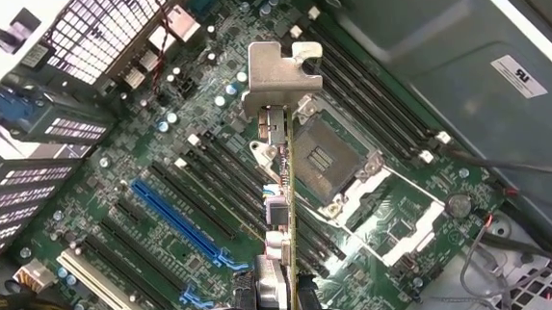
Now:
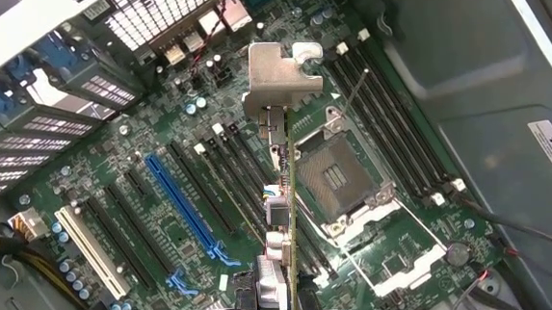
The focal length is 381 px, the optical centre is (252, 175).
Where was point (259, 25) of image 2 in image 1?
[210, 29]
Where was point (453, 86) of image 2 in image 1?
[412, 42]
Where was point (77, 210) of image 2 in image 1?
[77, 251]
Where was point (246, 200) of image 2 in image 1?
[239, 203]
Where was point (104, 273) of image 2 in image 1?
[118, 306]
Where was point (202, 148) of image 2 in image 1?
[183, 162]
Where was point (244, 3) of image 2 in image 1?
[189, 11]
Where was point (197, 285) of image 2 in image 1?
[211, 296]
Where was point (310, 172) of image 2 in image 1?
[295, 160]
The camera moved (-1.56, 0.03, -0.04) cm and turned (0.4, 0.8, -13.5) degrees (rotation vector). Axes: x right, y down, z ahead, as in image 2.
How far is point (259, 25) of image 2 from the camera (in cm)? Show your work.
Match in image 1: (210, 29)
Lens distortion: small
Without the rotation = (210, 29) rotated by (-0.4, -0.8, 13.5) degrees = (240, 25)
Shift in x = 240 - 259 = -19 px
Pixels from centre = 240 - 252 = -12 px
Depth = (focal length * move right - pixels from centre * move ahead) / shift = (381 * (-1.56) - (-12) * (-0.04)) / (-19) = (-594.36 - 0.48) / (-19) = -594.84 / (-19) = 31.3 cm
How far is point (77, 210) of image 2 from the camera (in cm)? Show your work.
Match in image 1: (77, 251)
Lens distortion: small
Without the rotation = (77, 251) rotated by (-0.4, -0.8, 13.5) degrees = (57, 210)
Shift in x = 57 - 77 = -20 px
Pixels from centre = 57 - 252 = -195 px
Depth = (focal length * move right - pixels from centre * move ahead) / shift = (381 * (-1.56) - (-195) * (-0.04)) / (-20) = (-594.36 - 7.8) / (-20) = -602.16 / (-20) = 30.1 cm
